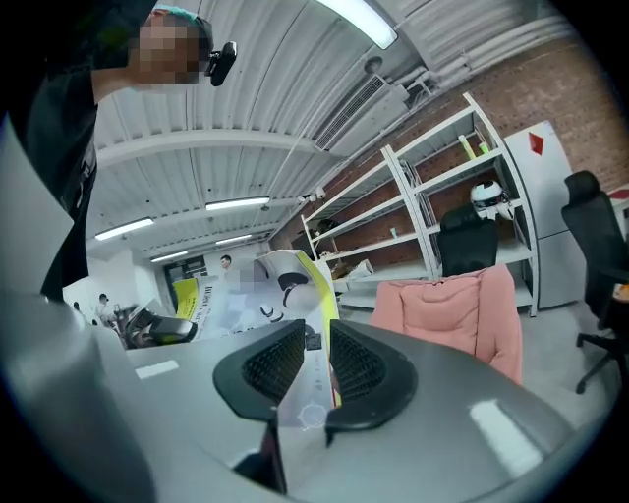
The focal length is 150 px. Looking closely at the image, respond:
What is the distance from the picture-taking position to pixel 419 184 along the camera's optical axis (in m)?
1.627

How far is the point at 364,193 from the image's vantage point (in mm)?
2357

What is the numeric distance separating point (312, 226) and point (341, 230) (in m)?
0.752

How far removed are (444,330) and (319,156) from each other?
3116mm

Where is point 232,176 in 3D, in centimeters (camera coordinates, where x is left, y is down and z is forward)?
(148.4, -129.5, 232.1)

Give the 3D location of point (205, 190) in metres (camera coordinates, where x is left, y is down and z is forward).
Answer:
(2.067, -1.105, 2.343)

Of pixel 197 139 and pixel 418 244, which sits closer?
pixel 197 139

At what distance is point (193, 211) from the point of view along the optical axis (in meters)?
2.746

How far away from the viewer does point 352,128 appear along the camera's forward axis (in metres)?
1.659

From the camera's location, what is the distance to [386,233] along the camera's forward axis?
7.650 ft

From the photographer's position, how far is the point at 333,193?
3076 millimetres

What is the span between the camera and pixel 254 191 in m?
3.090

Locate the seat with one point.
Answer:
(462, 306)

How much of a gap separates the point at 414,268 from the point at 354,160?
2.078m

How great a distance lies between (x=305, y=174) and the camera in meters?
3.167

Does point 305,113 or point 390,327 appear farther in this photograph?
point 305,113

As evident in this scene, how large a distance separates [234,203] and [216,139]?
1.377 metres

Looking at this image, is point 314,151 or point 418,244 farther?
point 314,151
